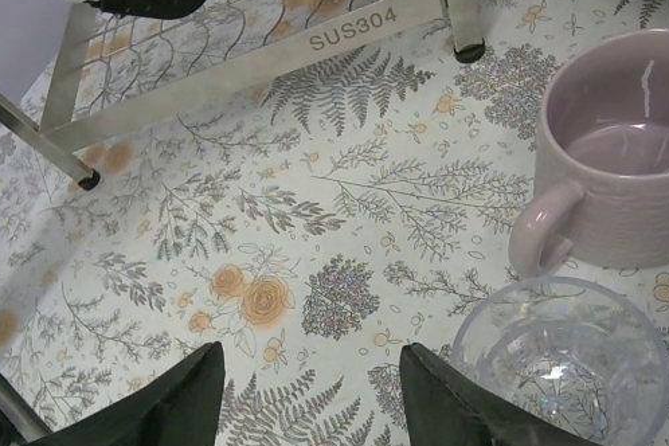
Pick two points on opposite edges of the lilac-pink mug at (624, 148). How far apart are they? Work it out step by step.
Physical size ~ 12.1 cm
Edges: (624, 34), (624, 266)
Size in the image = 266 - 34 = 232 px
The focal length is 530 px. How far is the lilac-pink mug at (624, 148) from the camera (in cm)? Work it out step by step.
Depth = focal length * physical size / size in the image = 530 * 12.1 / 232 = 27.6 cm
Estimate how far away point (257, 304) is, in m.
0.396
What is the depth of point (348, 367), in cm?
34.7
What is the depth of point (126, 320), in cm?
44.4
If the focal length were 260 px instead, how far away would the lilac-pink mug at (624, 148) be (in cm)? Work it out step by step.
Depth = focal length * physical size / size in the image = 260 * 12.1 / 232 = 13.6 cm
